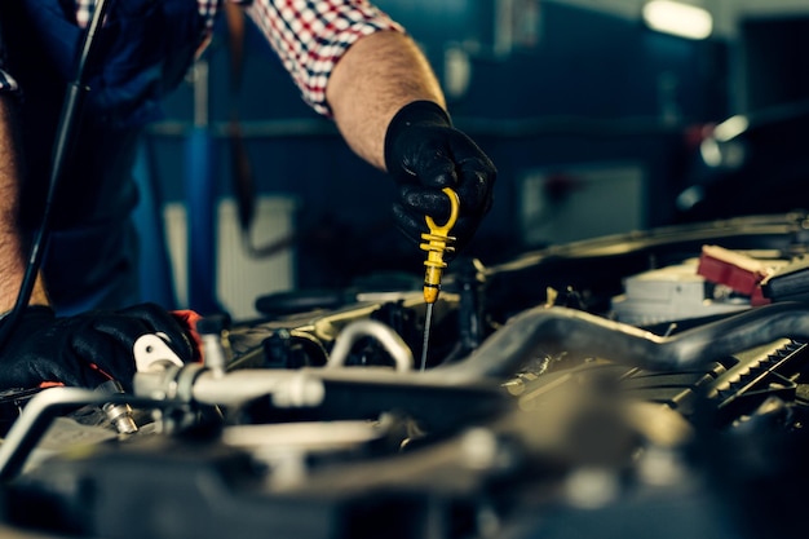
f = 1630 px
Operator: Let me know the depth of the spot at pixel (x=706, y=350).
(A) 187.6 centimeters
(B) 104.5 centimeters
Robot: B
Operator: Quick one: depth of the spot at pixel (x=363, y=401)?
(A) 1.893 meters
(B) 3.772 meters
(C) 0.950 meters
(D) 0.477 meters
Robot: C
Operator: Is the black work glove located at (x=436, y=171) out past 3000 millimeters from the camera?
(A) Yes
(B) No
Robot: B
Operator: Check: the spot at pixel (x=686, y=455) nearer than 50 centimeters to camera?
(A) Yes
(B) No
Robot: B
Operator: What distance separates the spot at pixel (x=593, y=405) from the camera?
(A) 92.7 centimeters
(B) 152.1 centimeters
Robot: A
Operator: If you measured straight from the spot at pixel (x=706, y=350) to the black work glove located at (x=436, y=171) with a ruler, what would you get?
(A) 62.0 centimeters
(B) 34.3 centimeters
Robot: B
